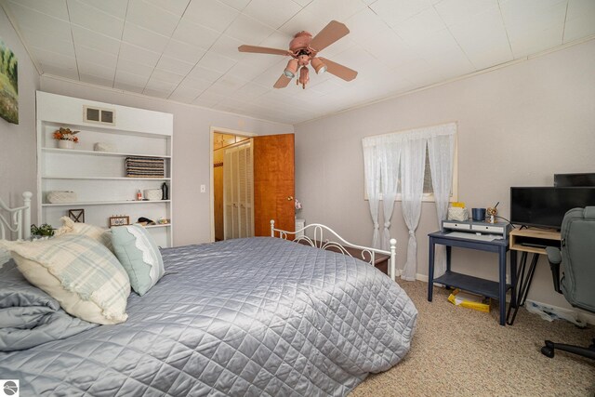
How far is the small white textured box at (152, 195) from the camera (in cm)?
329.8
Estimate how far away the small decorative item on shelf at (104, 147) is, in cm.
292.8
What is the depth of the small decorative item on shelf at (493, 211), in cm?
260.7
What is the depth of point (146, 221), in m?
3.295
